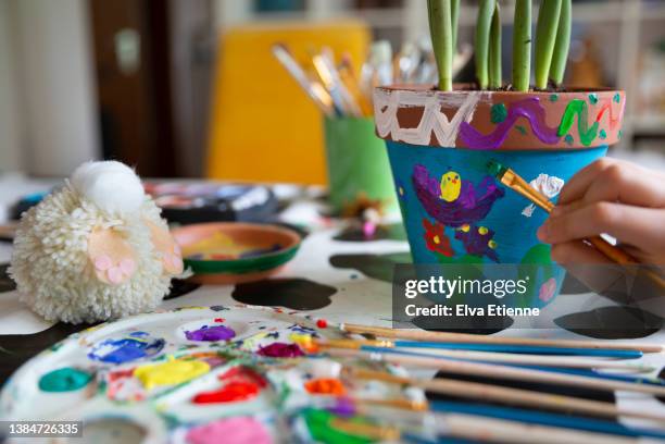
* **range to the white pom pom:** 19.8 inches.
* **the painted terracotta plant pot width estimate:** 5.0 inches.
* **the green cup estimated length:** 3.6 inches.
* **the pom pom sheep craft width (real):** 3.5 inches.
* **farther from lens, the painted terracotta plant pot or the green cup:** The green cup.
